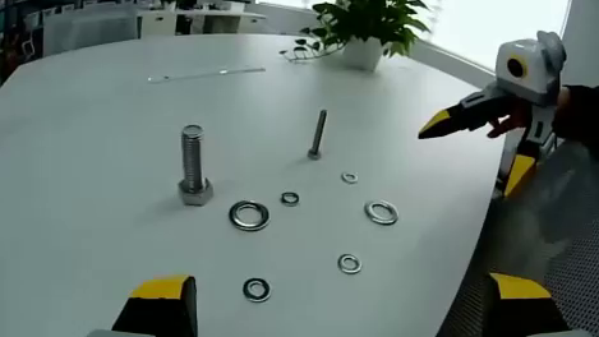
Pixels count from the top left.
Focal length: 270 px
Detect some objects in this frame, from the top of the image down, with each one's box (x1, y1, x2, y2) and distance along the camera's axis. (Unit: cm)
large silver bolt: [179, 125, 213, 206], 21.2 cm
metal washer: [337, 254, 361, 274], 20.8 cm

